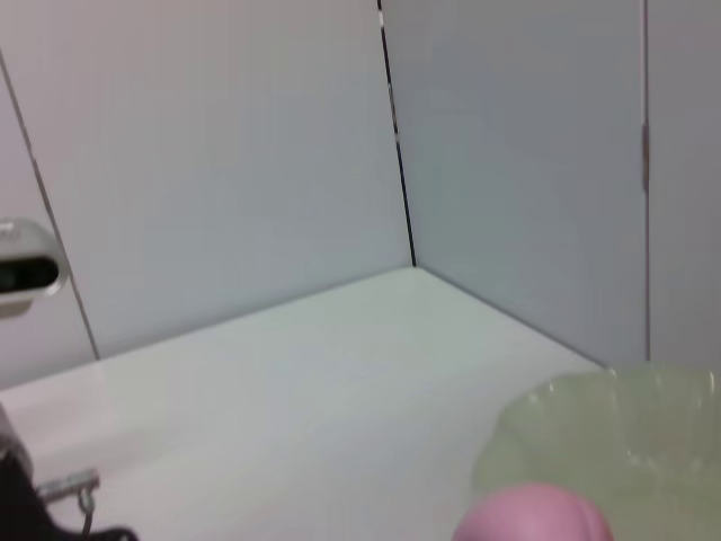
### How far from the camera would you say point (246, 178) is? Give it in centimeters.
~78.8 cm

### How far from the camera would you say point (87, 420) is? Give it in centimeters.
~64.6 cm

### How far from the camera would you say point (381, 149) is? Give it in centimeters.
~84.0 cm

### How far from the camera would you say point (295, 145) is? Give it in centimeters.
~79.8 cm

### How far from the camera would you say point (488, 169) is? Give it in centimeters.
~67.3 cm

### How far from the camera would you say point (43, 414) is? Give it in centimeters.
~67.0 cm

